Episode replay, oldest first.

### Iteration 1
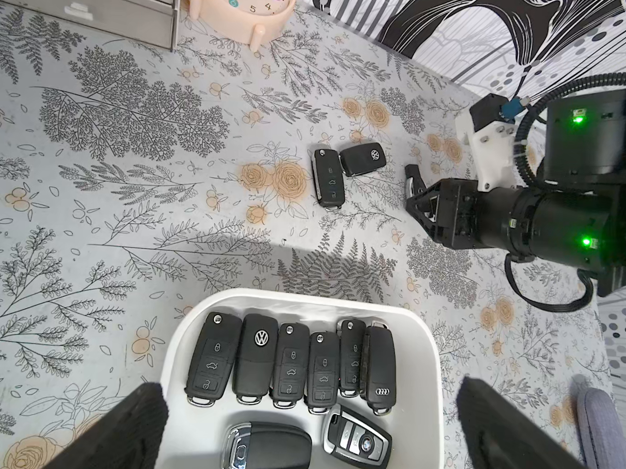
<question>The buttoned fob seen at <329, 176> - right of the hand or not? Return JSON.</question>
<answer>{"answer": true}</answer>
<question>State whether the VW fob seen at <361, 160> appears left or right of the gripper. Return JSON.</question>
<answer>{"answer": "right"}</answer>

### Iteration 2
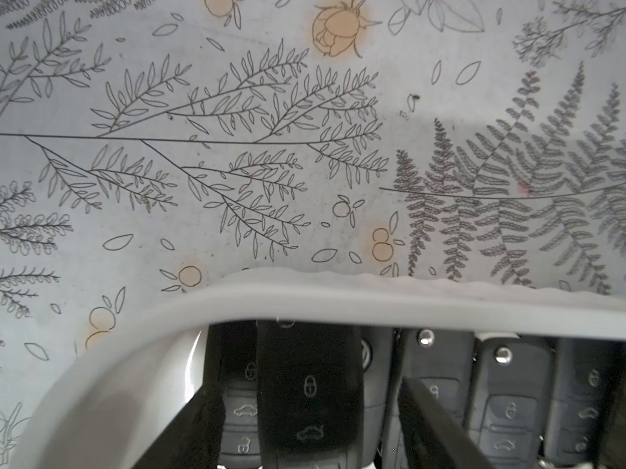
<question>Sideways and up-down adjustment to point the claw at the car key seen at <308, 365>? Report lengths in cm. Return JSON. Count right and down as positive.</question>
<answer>{"right_cm": 0.1, "down_cm": -1.1}</answer>

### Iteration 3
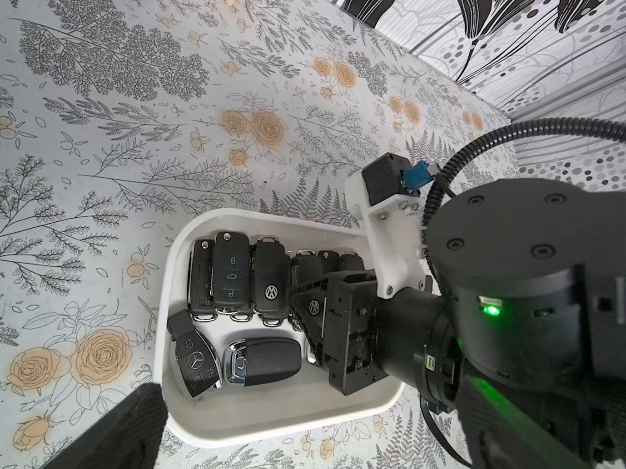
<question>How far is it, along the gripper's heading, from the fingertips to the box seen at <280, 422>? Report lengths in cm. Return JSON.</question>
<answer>{"answer_cm": 9.0}</answer>
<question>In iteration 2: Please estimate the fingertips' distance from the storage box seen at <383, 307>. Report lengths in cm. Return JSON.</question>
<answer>{"answer_cm": 5.1}</answer>
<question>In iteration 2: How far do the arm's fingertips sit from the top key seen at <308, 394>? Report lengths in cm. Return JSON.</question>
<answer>{"answer_cm": 0.5}</answer>
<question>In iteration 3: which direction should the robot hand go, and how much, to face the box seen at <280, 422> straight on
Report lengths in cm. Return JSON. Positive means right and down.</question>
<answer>{"right_cm": -2.1, "down_cm": 16.1}</answer>
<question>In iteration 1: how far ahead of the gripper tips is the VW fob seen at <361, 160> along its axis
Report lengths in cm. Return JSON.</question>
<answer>{"answer_cm": 30.5}</answer>
